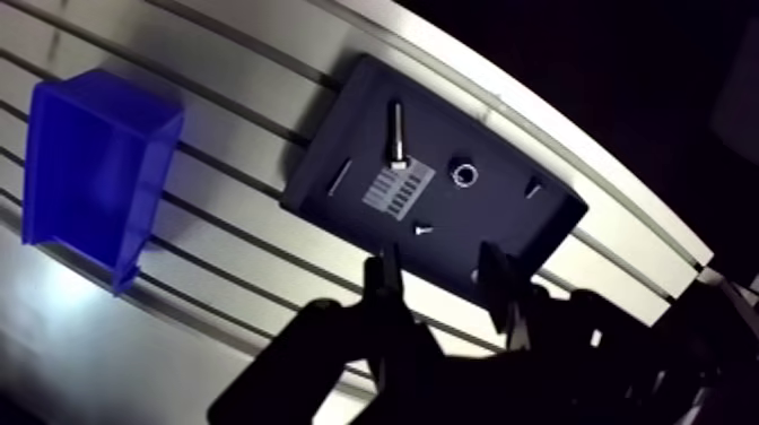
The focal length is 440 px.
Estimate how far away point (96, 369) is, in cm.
45.1
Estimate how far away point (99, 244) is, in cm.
34.5
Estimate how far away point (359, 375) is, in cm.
45.0
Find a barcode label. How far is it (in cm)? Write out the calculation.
Position in the image: (399, 184)
Edge pixels: (381, 211), (416, 160)
Size in pixels = √((416 - 381)² + (211 - 160)²) = 62 px
Real size ≈ 4.9 cm
Depth = focal length · real size / size in pixels = 440 · 4.9 / 62 = 34.8 cm
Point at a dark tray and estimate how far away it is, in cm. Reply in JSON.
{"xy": [517, 210], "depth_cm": 34.3}
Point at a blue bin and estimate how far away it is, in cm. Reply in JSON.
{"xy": [77, 201], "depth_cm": 34.4}
